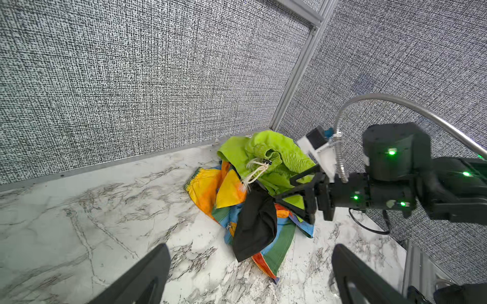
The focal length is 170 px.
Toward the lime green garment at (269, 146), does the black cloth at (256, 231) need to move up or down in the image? Up.
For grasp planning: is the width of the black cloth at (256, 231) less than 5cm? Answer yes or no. No.
